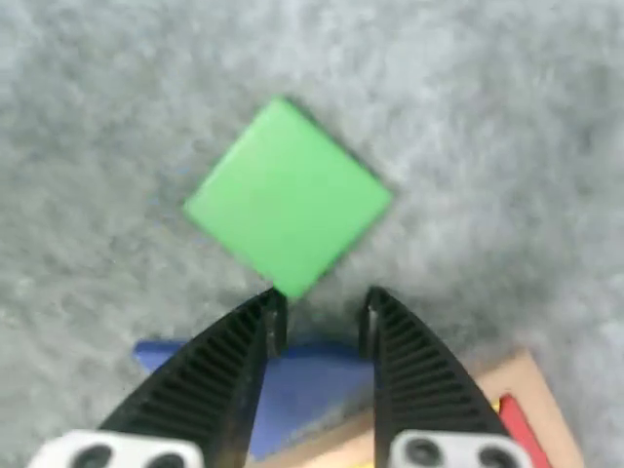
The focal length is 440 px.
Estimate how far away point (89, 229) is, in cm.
10.5
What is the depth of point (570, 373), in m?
0.127
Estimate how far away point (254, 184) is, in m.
0.096
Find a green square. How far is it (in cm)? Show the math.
Position in the image: (288, 195)
Edge pixels: (228, 149), (347, 249)
Span in pixels = √((347 - 228)² + (249 - 149)²) = 155 px
True span ≈ 3.5 cm
Distance = focal length · true span / span in pixels = 440 · 3.5 / 155 = 9.9 cm
